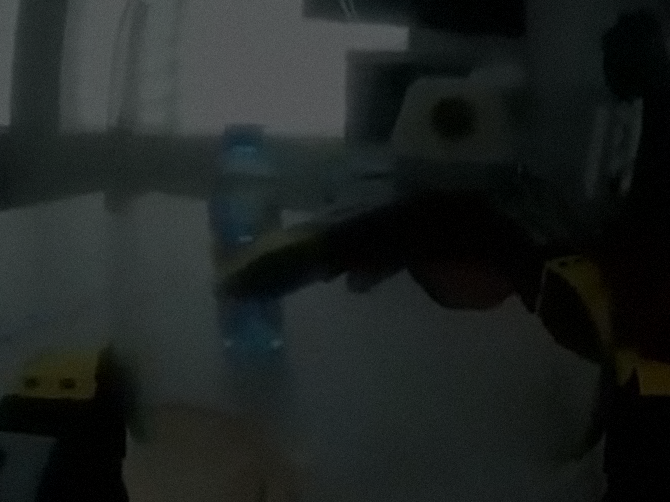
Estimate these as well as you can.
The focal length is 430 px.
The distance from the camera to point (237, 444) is 27.1 cm.
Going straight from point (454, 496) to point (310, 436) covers 11.7 cm.
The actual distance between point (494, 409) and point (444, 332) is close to 13.9 cm.
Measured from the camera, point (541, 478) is 23.4 cm away.
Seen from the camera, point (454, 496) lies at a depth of 23.5 cm.
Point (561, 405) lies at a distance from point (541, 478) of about 9.2 cm.
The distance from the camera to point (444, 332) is 44.9 cm.
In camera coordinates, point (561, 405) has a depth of 30.6 cm.
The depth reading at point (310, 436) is 30.7 cm.
